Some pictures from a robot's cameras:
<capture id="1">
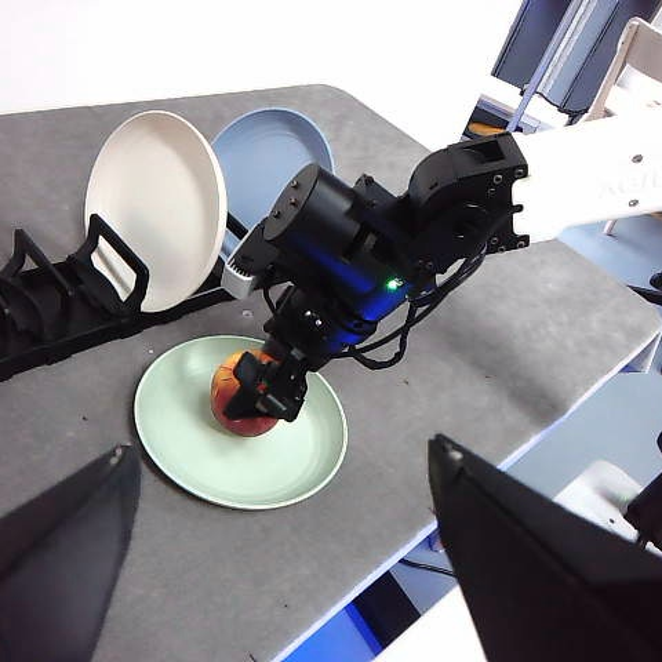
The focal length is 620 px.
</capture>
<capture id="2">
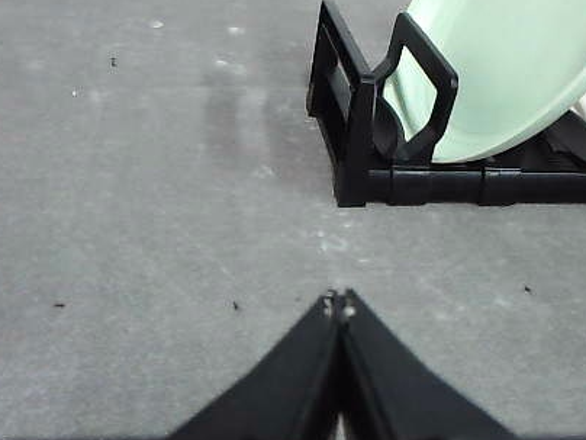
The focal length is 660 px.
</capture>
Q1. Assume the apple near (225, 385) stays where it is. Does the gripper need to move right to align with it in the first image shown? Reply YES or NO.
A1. NO

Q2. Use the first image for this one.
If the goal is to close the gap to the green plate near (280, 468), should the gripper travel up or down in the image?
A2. down

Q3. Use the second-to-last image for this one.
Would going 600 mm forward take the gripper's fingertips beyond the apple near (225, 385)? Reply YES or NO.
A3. YES

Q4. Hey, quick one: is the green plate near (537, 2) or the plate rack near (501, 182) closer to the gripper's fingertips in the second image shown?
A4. the plate rack

